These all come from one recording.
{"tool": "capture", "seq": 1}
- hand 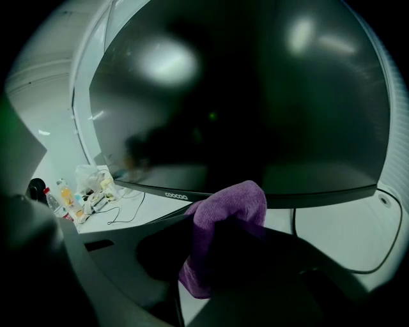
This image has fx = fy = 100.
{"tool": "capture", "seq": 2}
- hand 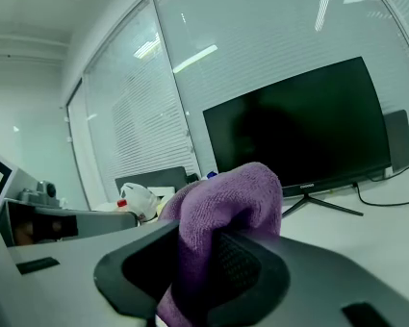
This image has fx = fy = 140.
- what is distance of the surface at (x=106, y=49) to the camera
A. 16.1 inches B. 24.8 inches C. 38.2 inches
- C. 38.2 inches
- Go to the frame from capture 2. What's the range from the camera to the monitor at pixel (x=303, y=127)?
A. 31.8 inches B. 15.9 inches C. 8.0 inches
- B. 15.9 inches
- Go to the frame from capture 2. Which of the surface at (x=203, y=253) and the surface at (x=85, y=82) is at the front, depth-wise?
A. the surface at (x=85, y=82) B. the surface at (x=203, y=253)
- B. the surface at (x=203, y=253)
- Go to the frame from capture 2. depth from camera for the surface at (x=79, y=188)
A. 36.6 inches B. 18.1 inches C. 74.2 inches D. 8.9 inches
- C. 74.2 inches
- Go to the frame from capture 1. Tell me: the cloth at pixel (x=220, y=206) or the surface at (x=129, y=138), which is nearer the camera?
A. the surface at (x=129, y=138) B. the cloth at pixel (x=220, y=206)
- B. the cloth at pixel (x=220, y=206)
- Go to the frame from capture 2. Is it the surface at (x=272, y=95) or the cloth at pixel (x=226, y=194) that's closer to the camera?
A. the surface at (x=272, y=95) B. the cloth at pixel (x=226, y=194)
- B. the cloth at pixel (x=226, y=194)
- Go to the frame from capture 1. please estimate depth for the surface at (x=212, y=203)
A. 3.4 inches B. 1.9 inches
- A. 3.4 inches
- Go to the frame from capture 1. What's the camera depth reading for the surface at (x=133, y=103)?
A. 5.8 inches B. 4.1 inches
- B. 4.1 inches
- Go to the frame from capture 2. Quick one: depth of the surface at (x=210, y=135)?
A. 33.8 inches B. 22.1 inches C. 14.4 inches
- B. 22.1 inches
